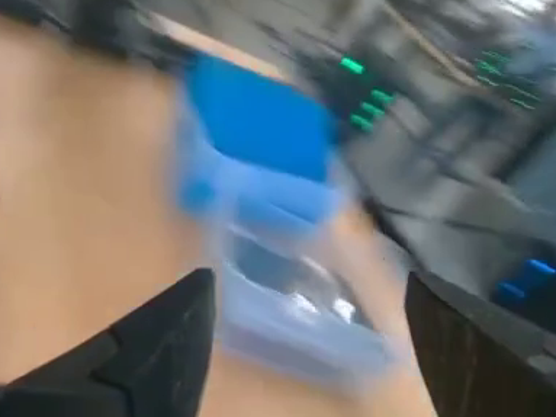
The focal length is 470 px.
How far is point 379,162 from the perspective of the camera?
3.813 metres

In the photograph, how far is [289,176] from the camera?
1.567ft

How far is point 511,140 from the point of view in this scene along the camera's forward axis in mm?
3642

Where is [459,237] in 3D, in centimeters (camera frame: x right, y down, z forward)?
(133.2, 21.4, 348.7)

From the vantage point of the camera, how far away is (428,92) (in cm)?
378.8

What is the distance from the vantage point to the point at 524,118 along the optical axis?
361.6 centimetres

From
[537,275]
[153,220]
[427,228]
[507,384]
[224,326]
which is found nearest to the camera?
[507,384]

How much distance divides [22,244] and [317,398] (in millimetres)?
253

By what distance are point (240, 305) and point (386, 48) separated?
13.047ft

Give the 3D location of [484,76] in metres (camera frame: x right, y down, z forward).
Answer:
(1.602, -1.027, 3.711)

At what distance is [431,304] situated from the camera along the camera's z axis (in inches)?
3.69

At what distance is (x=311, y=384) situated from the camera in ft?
1.269

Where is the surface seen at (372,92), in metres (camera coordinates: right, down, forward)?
(0.772, -0.952, 3.907)

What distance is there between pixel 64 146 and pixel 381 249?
407 millimetres

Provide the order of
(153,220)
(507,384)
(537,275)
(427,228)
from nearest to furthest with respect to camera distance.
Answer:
1. (507,384)
2. (153,220)
3. (537,275)
4. (427,228)

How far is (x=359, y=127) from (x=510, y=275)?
1647 mm

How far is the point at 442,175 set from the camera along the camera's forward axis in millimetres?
3800

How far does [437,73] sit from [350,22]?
85.4cm

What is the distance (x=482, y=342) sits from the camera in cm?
7.7

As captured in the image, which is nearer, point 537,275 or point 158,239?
point 158,239

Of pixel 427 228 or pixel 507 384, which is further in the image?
pixel 427 228

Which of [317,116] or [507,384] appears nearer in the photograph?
[507,384]

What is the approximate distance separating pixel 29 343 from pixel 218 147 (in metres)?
0.236
